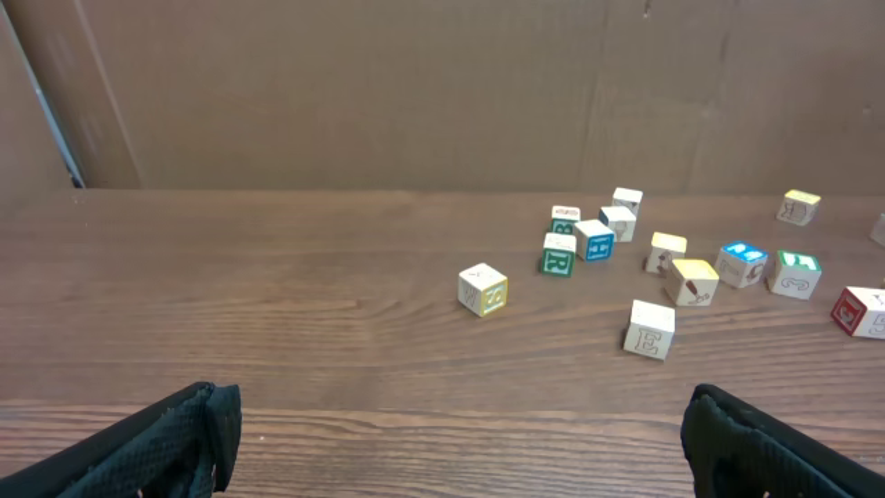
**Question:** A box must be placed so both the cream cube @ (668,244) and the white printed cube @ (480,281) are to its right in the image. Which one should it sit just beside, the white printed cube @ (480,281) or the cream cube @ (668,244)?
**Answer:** the white printed cube

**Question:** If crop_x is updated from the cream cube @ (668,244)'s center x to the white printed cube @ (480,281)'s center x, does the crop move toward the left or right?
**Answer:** left

